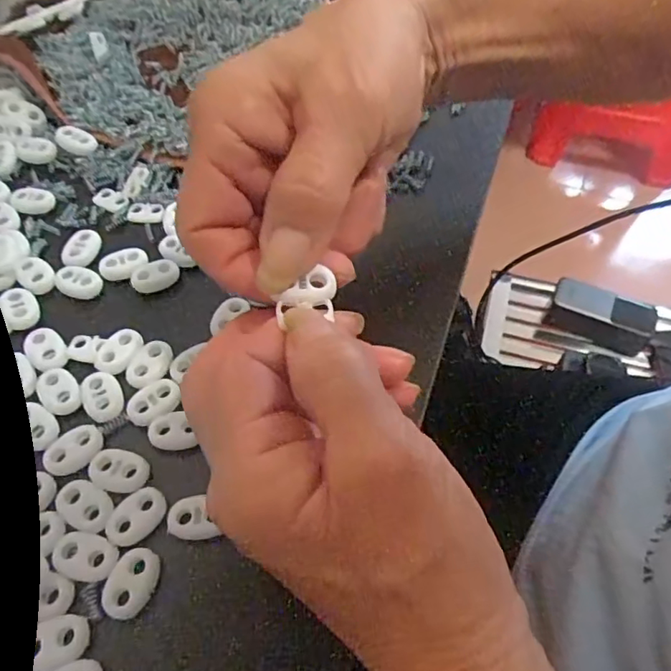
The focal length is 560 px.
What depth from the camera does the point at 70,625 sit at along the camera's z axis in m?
0.183

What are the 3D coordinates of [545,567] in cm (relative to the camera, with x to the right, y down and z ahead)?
(10.4, 11.5, 27.7)

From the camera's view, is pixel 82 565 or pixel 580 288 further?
pixel 580 288

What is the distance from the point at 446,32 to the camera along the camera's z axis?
206 mm

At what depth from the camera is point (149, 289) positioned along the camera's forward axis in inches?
10.42

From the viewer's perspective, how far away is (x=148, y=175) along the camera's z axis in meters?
0.305

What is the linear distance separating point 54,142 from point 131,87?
0.064m

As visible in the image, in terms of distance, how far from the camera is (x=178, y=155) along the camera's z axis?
309 mm

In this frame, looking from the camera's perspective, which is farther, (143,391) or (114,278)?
(114,278)

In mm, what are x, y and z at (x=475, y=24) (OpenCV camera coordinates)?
(53, -118, 212)

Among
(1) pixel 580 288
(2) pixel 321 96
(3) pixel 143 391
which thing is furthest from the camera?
(1) pixel 580 288

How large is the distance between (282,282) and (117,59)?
11.18 inches

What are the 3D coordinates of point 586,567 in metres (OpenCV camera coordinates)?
(0.114, 0.105, 0.253)

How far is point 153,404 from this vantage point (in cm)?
22.7

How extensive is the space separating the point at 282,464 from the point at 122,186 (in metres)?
0.224

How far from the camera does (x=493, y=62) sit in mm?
225

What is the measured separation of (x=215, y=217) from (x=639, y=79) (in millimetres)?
205

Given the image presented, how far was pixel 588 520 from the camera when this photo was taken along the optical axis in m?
0.267

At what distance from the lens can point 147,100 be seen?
342 millimetres

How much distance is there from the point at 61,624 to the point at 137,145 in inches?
9.55

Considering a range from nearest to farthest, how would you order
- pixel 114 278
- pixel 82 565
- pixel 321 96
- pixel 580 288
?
pixel 321 96
pixel 82 565
pixel 114 278
pixel 580 288

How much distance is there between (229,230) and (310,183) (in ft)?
0.117

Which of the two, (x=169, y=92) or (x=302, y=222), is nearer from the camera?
(x=302, y=222)
